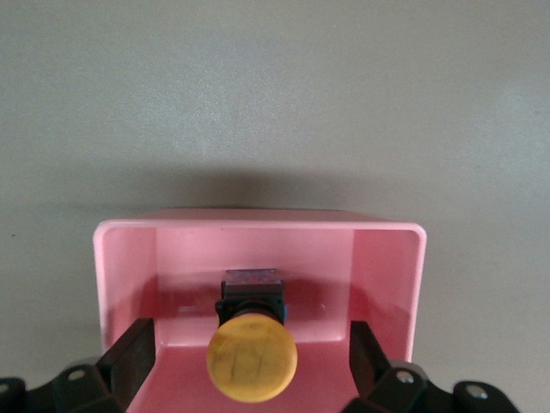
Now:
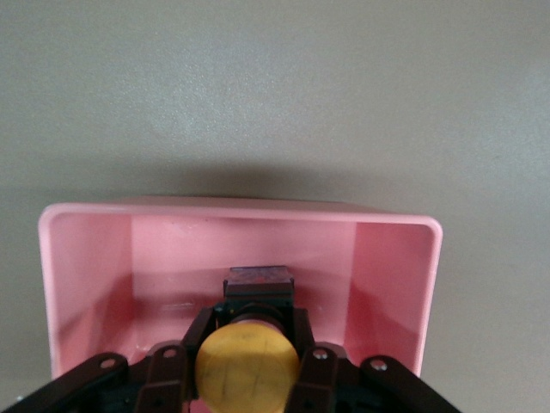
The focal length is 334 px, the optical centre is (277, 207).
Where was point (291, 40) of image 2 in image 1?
[294, 69]
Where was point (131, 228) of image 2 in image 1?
[156, 236]
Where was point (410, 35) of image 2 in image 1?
[398, 62]
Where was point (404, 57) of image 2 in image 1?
[393, 81]
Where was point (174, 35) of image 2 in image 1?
[191, 68]
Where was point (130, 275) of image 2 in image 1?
[155, 278]
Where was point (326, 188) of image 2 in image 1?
[326, 197]
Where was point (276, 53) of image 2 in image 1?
[280, 81]
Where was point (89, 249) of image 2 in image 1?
[127, 256]
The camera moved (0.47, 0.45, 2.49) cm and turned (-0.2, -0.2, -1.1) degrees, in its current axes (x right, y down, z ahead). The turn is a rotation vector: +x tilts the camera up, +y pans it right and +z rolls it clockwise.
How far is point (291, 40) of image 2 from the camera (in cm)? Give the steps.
In image 1: (294, 69)
Lens distortion: small
Corrected for the turn = (294, 69) rotated by (0.2, 0.2, 1.1) degrees = (298, 68)
Disparity in y = 68 - 40 = 28 px
Pixels from centre = 68 - 207 = -139 px
Depth = (focal length × move down - pixels from centre × move ahead) / disparity = (334 × 0.45 - (-139) × 2.49) / 28 = (150.3 - (-346.11)) / 28 = 496.41 / 28 = 17.7 cm
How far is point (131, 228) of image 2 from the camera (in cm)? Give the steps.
In image 1: (156, 236)
Lens distortion: small
Corrected for the turn = (156, 236) rotated by (0.2, 0.2, 1.1) degrees = (157, 232)
Disparity in x = 157 - 131 = 26 px
Pixels from centre = 157 - 277 = -120 px
Depth = (focal length × move right - pixels from centre × move ahead) / disparity = (334 × 0.47 - (-120) × 2.49) / 26 = (156.98 - (-298.8)) / 26 = 455.78 / 26 = 17.5 cm
